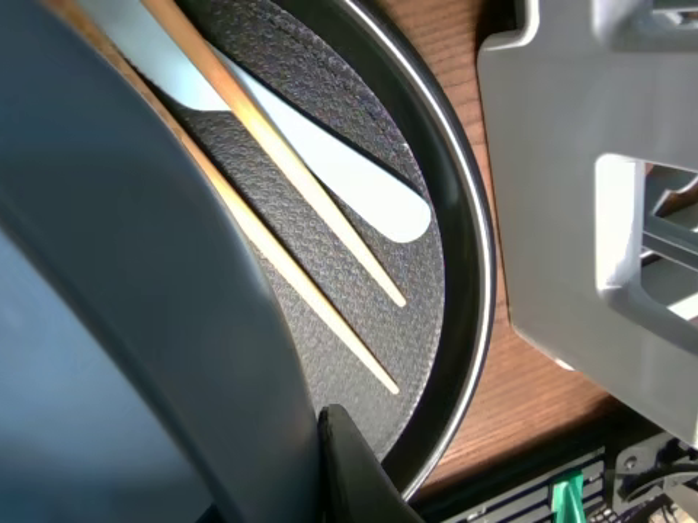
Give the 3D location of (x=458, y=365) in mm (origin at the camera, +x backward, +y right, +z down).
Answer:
(-236, 53, 51)

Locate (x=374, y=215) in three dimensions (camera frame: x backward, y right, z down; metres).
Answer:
(-0.197, 0.010, -0.019)

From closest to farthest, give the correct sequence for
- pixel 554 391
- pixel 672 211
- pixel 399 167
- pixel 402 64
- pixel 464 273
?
pixel 402 64
pixel 399 167
pixel 464 273
pixel 672 211
pixel 554 391

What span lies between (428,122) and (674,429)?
14.5cm

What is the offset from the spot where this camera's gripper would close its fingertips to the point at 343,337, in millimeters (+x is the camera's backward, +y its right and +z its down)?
(-125, 6, 2)

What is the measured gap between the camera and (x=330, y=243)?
0.197 m

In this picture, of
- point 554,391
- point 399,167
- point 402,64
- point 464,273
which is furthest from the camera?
point 554,391

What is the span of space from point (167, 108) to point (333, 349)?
127mm

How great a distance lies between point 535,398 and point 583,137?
0.194 m

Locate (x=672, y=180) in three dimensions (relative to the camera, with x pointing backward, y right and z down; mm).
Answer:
(-227, 147, -37)

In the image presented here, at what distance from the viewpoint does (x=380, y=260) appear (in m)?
0.209

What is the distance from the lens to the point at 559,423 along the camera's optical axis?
32.1cm

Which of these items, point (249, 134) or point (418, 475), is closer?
point (249, 134)

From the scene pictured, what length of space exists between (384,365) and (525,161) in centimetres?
11.3

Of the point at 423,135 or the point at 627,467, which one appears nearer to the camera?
the point at 423,135

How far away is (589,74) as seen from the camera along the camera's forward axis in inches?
5.78

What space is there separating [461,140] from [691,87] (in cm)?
7.2

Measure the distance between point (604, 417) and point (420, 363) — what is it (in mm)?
173

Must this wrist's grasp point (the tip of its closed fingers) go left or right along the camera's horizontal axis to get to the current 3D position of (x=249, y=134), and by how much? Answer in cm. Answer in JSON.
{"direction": "left", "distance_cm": 2.7}

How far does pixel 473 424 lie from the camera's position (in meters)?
0.292

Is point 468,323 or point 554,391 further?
point 554,391

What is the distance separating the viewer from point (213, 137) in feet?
0.535

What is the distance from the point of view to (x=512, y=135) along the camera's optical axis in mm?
189

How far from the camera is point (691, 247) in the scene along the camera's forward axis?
0.695ft

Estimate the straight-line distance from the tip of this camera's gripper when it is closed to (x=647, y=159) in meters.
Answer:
0.122

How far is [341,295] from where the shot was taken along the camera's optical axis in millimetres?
210

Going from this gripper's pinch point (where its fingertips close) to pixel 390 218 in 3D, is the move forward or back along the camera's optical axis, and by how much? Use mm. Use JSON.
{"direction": "forward", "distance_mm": 105}
